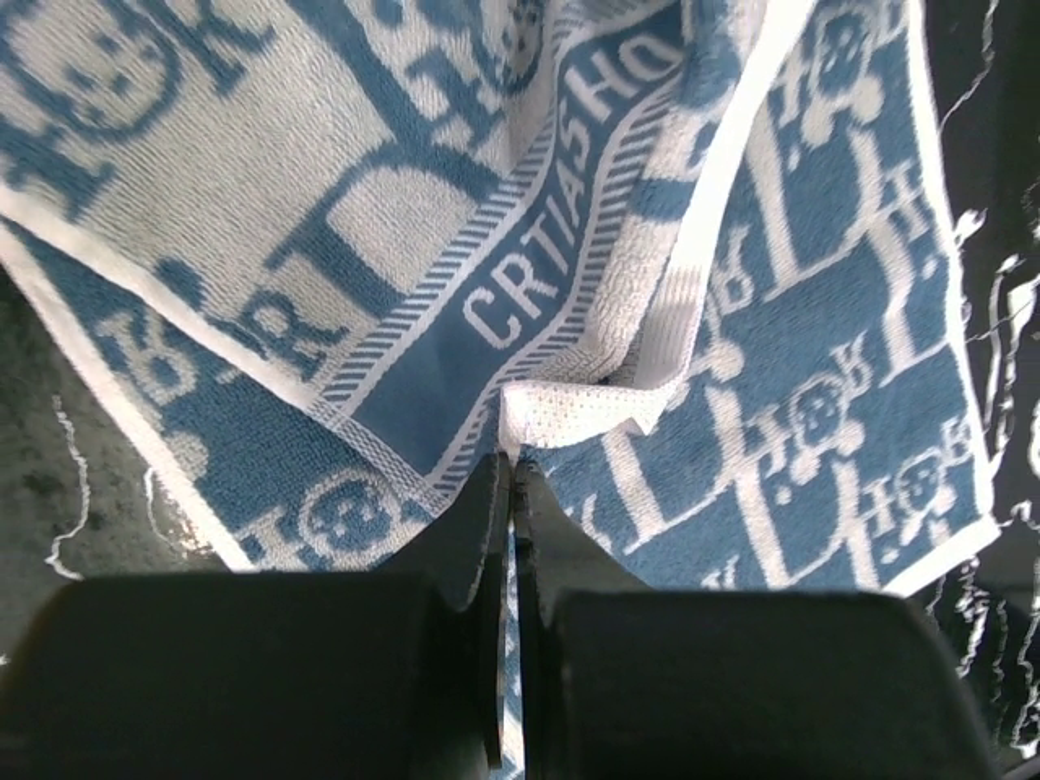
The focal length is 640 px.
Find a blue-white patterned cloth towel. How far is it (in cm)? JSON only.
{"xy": [304, 226], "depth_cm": 15.3}
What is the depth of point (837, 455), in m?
0.232
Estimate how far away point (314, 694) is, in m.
0.031
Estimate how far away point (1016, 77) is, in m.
0.217
